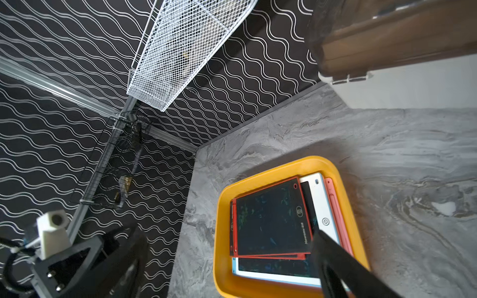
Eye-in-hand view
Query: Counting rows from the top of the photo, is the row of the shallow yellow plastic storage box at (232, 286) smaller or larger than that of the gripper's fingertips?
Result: The row number is larger for the shallow yellow plastic storage box at (232, 286).
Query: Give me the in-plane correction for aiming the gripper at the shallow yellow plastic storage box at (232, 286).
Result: Shift 0.1 centimetres left and 41.2 centimetres down.
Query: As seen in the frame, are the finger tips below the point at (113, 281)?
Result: No.
